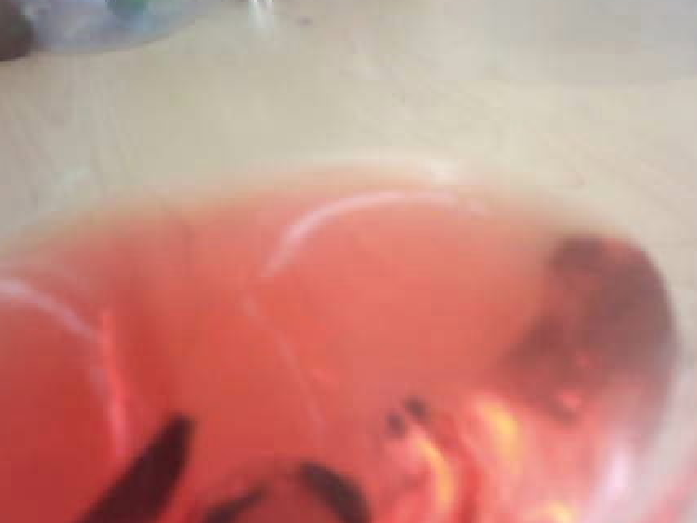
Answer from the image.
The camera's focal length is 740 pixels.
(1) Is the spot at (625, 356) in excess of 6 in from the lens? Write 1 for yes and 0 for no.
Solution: 1
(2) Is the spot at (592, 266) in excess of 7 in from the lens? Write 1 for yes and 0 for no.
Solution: 1
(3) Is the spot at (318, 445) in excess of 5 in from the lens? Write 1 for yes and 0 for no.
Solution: 1
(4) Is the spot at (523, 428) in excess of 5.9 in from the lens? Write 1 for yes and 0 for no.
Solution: 1
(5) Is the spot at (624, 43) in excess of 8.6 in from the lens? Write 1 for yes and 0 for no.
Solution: 1
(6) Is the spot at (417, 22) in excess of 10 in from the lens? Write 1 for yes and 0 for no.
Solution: 1
